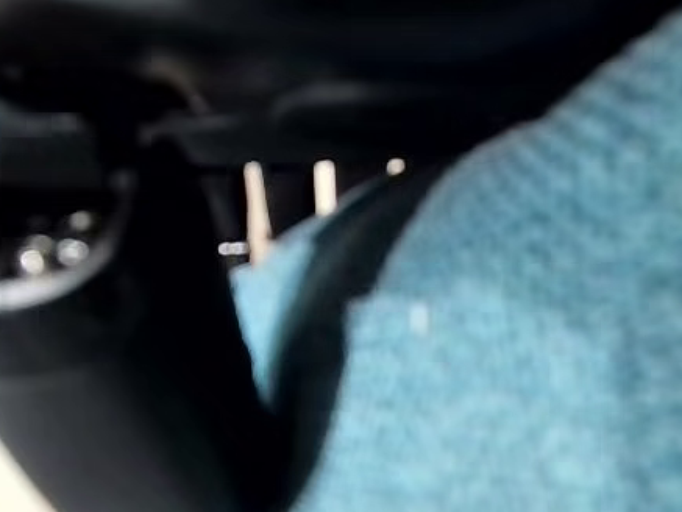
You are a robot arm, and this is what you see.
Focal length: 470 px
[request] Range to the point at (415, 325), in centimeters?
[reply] Roughly 6.7 centimeters
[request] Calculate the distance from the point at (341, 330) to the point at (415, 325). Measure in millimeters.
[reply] Roughly 15 millimeters
